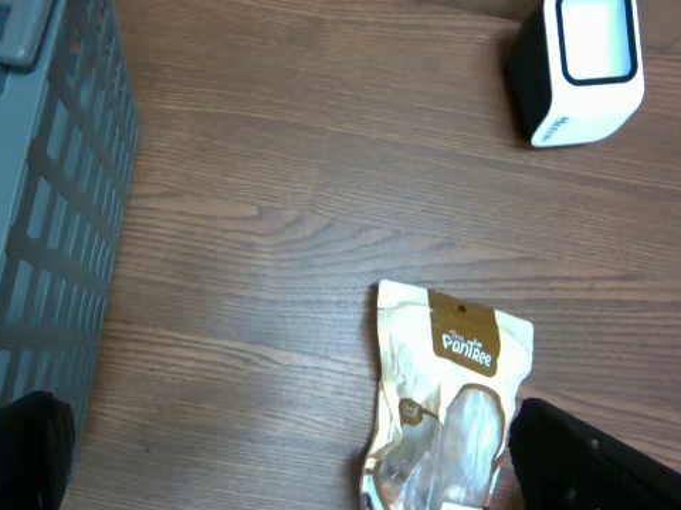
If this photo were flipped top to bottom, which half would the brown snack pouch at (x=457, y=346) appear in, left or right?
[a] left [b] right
b
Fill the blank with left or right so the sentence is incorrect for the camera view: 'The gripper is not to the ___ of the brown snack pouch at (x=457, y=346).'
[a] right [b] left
b
